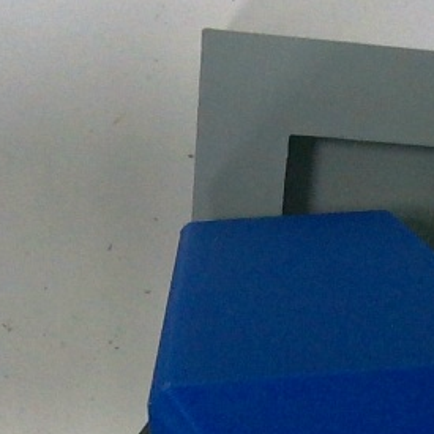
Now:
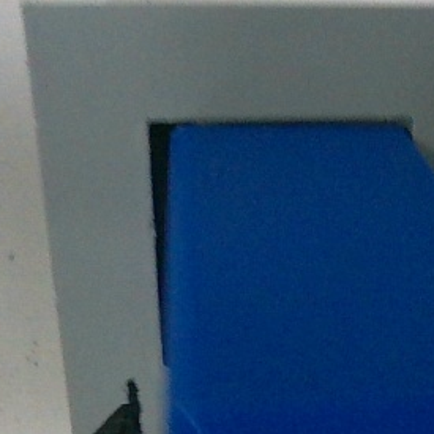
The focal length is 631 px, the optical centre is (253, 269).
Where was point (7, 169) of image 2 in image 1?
[119, 169]
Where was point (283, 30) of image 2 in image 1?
[408, 72]
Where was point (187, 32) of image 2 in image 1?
[329, 66]
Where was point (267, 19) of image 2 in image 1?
[396, 62]
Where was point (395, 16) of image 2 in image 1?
out of view
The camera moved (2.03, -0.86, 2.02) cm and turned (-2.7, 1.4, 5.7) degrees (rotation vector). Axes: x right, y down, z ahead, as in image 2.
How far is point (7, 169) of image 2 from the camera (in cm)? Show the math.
Match in image 1: (119, 169)
Lens distortion: small
With the camera's turn undone = (119, 169) rotated by (2.7, -1.4, -5.7) degrees = (91, 152)
Disparity in x = 91 - 7 = 84 px
Pixels from centre = 91 - 253 = -162 px
Depth = (focal length · move right - pixels from centre · move ahead) / disparity = (631 · 2.03 - (-162) · 2.02) / 84 = (1280.93 - (-327.24)) / 84 = 1608.17 / 84 = 19.1 cm
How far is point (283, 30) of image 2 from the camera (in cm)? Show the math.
Match in image 1: (408, 72)
Lens distortion: small
With the camera's turn undone = (408, 72) rotated by (2.7, -1.4, -5.7) degrees = (372, 26)
Disparity in x = 372 - 283 = 89 px
Pixels from centre = 372 - 253 = 119 px
Depth = (focal length · move right - pixels from centre · move ahead) / disparity = (631 · 2.03 - 119 · 2.02) / 89 = (1280.93 - 240.38) / 89 = 1040.55 / 89 = 11.7 cm
